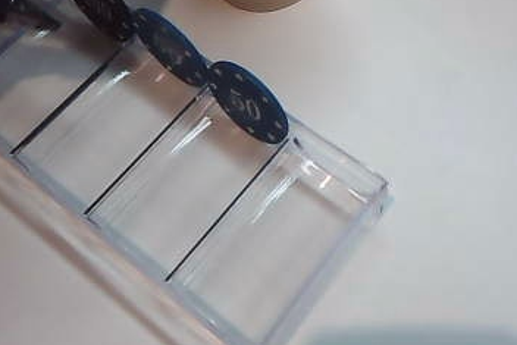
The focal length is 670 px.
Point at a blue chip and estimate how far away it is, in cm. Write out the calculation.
Location: (244, 97)
Edges: (211, 65), (284, 138)
Size in pixels = sqrt((284 - 211)**2 + (138 - 65)**2) = 103 px
True size ~ 3.7 cm
Depth = focal length * true size / size in pixels = 670 * 3.7 / 103 = 24.1 cm
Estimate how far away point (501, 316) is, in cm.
22.8
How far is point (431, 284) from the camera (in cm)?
23.4
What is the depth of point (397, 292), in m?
0.234
